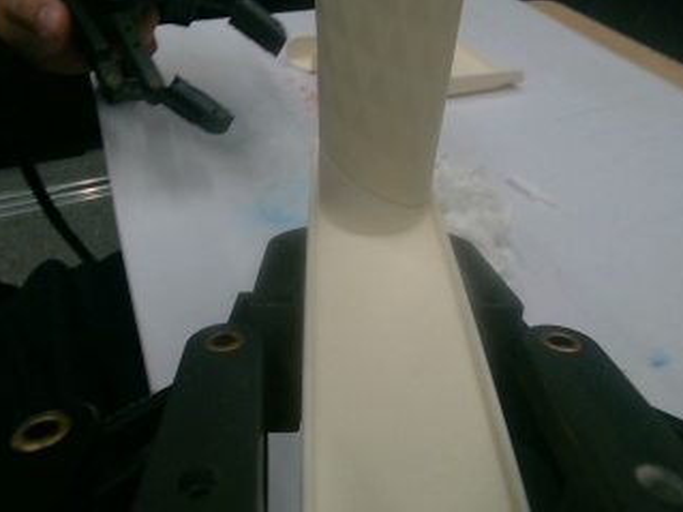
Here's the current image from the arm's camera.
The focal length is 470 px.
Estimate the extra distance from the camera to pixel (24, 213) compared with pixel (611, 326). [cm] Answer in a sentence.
Pixel (24, 213) is farther by 97.4 cm.

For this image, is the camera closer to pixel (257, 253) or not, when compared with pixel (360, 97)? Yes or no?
no

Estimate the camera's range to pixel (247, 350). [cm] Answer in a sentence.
Pixel (247, 350) sits about 7.0 cm away.

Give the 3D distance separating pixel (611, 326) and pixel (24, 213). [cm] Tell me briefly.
About 139.5 cm.

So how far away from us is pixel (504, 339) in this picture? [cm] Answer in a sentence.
Pixel (504, 339) sits about 8.0 cm away.

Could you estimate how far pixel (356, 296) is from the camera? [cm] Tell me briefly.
8.3 cm or so.

